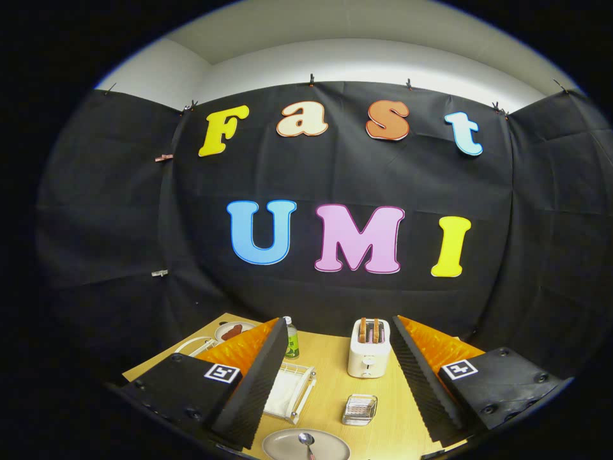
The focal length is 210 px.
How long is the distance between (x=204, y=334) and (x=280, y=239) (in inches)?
23.39

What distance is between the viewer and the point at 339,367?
560mm

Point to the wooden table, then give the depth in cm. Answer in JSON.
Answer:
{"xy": [325, 370], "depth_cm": 54.2}

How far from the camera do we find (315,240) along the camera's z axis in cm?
85.5

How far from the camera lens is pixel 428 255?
0.765 metres

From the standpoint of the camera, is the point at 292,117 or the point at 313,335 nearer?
the point at 313,335

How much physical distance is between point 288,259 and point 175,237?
696 millimetres

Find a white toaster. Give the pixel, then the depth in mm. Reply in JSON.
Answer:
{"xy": [369, 349], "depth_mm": 474}

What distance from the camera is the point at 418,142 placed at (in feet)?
2.516

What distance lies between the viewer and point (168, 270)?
3.216 ft

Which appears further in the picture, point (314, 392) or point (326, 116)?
point (326, 116)

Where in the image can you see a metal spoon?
[307,441]

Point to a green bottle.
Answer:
(291, 338)

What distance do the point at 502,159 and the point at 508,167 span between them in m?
0.058

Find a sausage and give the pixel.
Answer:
(234, 331)

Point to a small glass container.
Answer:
(359, 410)

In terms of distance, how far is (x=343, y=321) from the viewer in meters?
0.835

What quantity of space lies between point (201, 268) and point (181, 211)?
0.379 m

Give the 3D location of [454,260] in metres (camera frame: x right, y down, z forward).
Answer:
(0.643, 0.150, 0.740)

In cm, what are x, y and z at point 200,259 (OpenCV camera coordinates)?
(-56.5, 16.9, 99.7)

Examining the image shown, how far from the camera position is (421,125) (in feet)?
2.485

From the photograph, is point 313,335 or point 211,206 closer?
point 313,335

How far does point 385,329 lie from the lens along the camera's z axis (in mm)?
569
